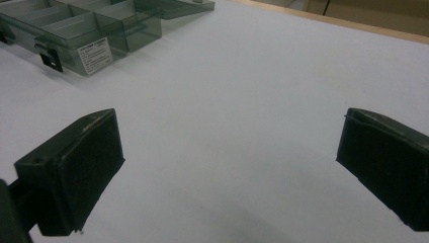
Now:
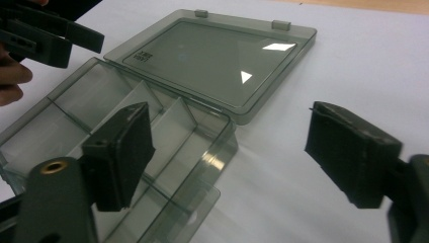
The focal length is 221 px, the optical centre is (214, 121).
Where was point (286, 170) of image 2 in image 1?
[186, 44]
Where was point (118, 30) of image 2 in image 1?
out of view
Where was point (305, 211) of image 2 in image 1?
[191, 54]
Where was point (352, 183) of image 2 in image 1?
on the gripper
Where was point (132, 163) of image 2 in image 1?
on the gripper
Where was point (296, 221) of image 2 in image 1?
[186, 57]
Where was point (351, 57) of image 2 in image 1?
[230, 16]
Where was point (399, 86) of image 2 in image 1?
[247, 26]
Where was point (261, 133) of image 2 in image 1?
[176, 34]
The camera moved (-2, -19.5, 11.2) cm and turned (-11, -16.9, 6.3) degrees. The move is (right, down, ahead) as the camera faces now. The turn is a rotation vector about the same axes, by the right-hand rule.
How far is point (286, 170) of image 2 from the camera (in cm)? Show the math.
In image 1: (186, 44)
Lens distortion: small
With the camera's turn undone = (186, 44) rotated by (11, 16.9, -6.3) degrees = (241, -8)
Disparity in y = -8 - 170 = -178 px
Pixels from centre = -8 - 121 = -129 px
Depth = (focal length * move down - pixels from centre * move ahead) / disparity = (221 * (-19.5) - (-129) * 11.2) / (-178) = (-4309.5 - (-1444.8)) / (-178) = -2864.7 / (-178) = 16.1 cm
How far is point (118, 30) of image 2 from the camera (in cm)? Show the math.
In image 1: out of view, so can't triangulate
Estimated depth: about 35.7 cm
